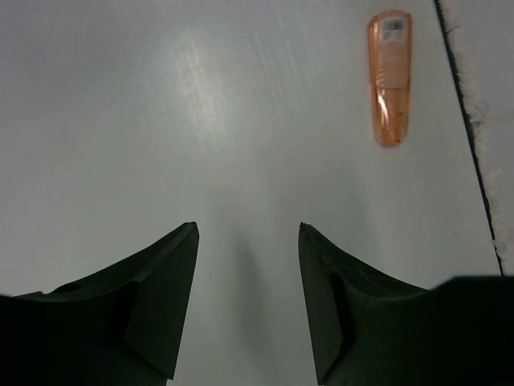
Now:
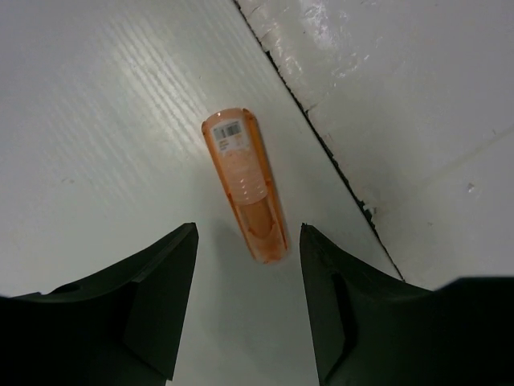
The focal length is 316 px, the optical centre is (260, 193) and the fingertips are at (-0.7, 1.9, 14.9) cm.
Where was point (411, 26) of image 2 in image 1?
out of view
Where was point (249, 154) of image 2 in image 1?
[404, 48]
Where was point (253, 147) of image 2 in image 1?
[407, 44]
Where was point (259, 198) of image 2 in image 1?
[400, 86]
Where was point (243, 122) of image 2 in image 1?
[406, 22]
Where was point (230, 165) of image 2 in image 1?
[387, 52]
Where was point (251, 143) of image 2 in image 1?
[407, 41]
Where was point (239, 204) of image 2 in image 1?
[383, 87]
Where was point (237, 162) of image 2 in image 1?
[393, 51]
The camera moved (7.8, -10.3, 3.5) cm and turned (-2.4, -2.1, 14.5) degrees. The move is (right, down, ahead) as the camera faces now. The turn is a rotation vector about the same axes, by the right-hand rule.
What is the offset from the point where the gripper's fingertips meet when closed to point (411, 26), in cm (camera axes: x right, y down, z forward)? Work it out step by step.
Match in image 1: out of view, so can't triangulate
Depth by eye ≈ 15.5 cm
Right of the camera = (x − centre x) × depth / focal length = (411 − 260) × 15.5 / 316 = 7.4 cm
Down from the camera = (y − centre y) × depth / focal length = (26 − 193) × 15.5 / 316 = -8.2 cm
Offset = (right, down, depth) − fingertips = (7.4, -8.2, 15.5) − (-0.7, 1.9, 14.9) = (8.1, -10.1, 0.6) cm
Would the fingertips close on that exact spot? no
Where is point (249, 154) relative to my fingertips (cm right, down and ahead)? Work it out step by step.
Match in image 1: (404, 48)
Lens distortion: small
Corrected for the turn = (404, 48) rotated by (2.4, 2.1, -14.5) degrees = (377, -5)
Disparity in y = -5 − 154 = -159 px
Pixels from centre = -5 − 193 = -198 px
Depth = (focal length × move down − pixels from centre × move ahead) / disparity = (316 × (-10.3) − (-198) × 3.5) / (-159) = (-3254.8 − (-693)) / (-159) = -2561.8 / (-159) = 16.1 cm
Right of the camera = (x − centre x) × depth / focal length = (249 − 260) × 16.1 / 316 = -0.6 cm
Down from the camera = (y − centre y) × depth / focal length = (154 − 193) × 16.1 / 316 = -2.0 cm
Offset = (right, down, depth) − fingertips = (-0.6, -2.0, 16.1) − (-0.7, 1.9, 14.9) = (0.1, -3.9, 1.2) cm
Would the fingertips close on that exact spot? no
